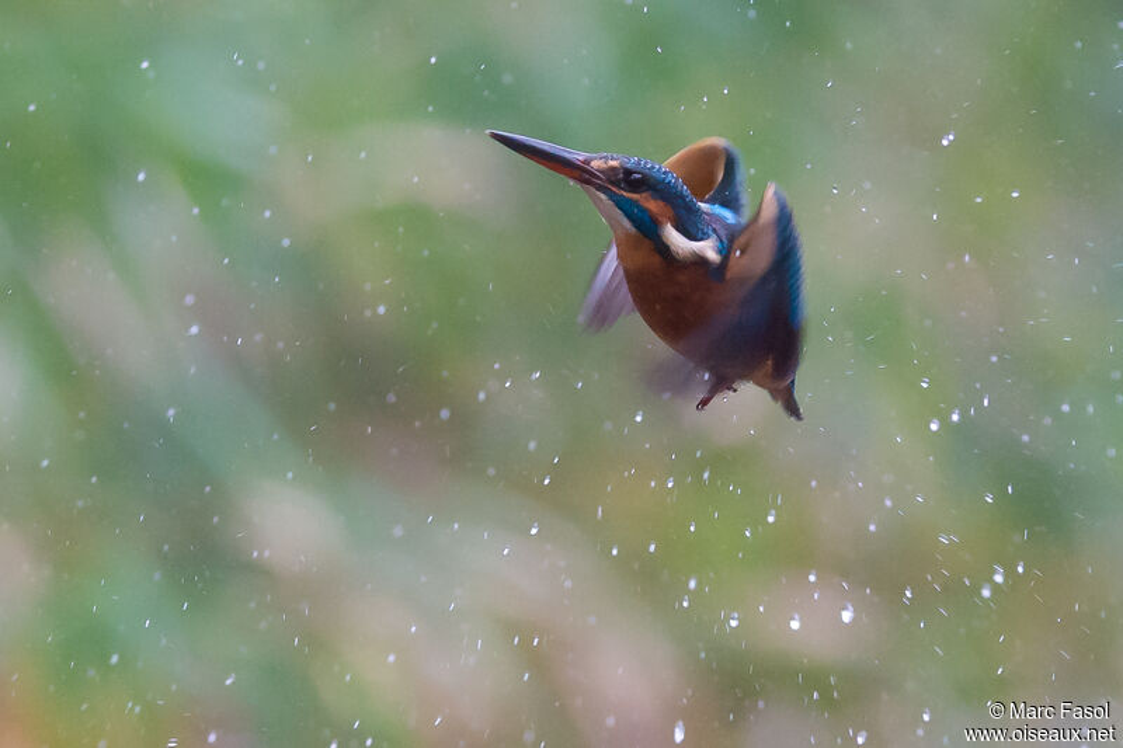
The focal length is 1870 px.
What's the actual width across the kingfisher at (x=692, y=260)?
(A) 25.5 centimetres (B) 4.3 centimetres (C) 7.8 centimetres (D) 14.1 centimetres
(C)
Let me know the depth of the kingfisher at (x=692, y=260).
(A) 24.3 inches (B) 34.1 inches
(A)
